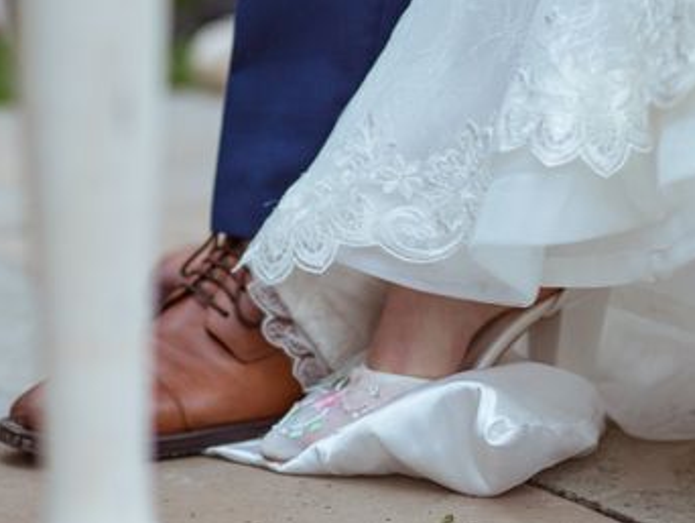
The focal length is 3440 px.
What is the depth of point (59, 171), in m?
1.784
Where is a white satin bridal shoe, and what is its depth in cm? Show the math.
Location: (393, 385)
Edges: (263, 440), (563, 306)
Size in the image = sqrt((563 - 263)**2 + (440 - 306)**2) = 329 px
Actual size ~ 24.4 cm
Distance = focal length * actual size / size in the image = 3440 * 24.4 / 329 = 255.1 cm
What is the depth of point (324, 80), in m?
2.597
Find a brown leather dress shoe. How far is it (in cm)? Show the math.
Location: (198, 365)
Edges: (25, 452), (261, 326)
Size in the image = sqrt((261 - 25)**2 + (452 - 326)**2) = 268 px
Actual size ~ 20.2 cm
Distance = focal length * actual size / size in the image = 3440 * 20.2 / 268 = 259.3 cm
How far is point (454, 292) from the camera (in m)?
2.462
